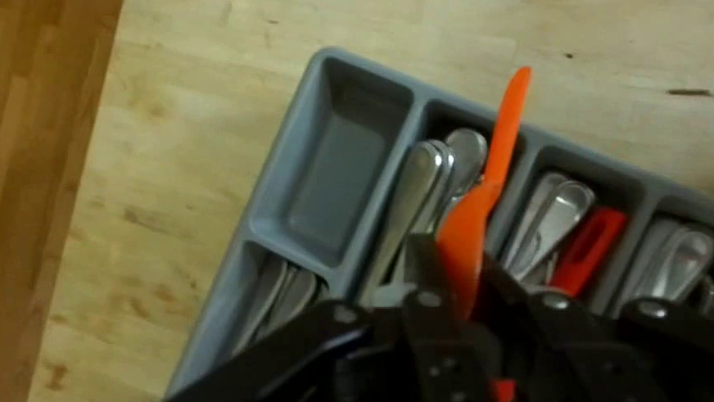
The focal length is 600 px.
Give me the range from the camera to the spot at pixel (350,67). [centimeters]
Maybe 34.6 centimeters.
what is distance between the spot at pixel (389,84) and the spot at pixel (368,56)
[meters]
My estimate is 0.052 meters.
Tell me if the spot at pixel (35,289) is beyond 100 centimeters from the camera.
Yes
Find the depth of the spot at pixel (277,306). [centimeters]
Depth: 37.2 centimeters.
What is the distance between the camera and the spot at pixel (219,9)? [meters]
The camera is 0.411 meters from the spot at pixel (219,9).
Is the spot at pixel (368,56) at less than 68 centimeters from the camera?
Yes
